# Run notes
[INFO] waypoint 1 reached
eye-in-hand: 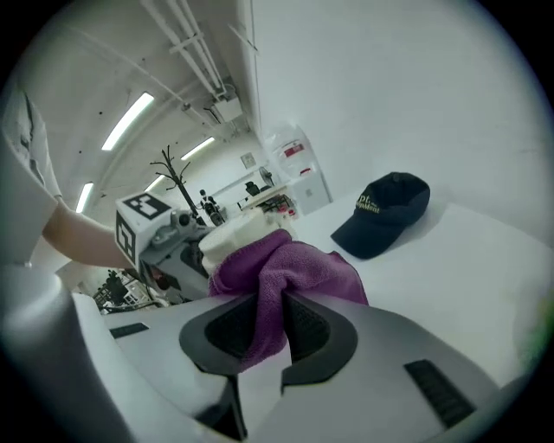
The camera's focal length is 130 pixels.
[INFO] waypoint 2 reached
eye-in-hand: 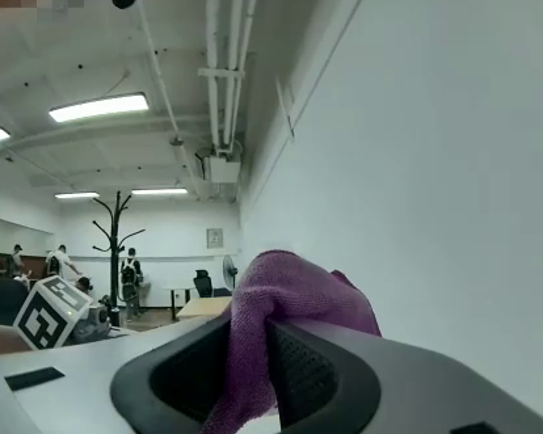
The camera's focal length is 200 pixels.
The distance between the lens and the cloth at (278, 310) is four inches.
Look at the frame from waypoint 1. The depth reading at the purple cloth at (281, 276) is four inches.
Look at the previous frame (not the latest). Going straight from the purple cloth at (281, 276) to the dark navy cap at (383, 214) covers ten inches.
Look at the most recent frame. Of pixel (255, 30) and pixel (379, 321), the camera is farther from pixel (255, 30).
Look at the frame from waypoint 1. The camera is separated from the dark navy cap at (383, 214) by nine inches.
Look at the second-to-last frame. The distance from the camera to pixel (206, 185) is one hundred eighty-eight inches.
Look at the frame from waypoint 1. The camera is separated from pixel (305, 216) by twenty-two inches.
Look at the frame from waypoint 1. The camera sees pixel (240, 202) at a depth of one hundred eighty-nine inches.
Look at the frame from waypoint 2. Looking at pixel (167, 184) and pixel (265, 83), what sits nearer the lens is pixel (265, 83).
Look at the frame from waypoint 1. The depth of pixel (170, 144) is one hundred sixteen inches.
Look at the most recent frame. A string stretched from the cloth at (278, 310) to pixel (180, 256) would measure two hundred eleven inches.
